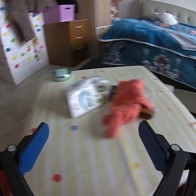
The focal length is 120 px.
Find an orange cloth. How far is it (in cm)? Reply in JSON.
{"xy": [125, 105], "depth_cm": 26.2}
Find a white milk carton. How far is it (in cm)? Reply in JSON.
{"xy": [87, 96], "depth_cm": 27.5}
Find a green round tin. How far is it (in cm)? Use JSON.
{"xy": [61, 74], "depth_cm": 41.2}
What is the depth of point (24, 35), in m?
0.99
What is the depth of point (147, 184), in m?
0.14
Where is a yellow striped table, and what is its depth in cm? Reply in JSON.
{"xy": [89, 158], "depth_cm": 19.2}
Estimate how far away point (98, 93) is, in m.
0.29
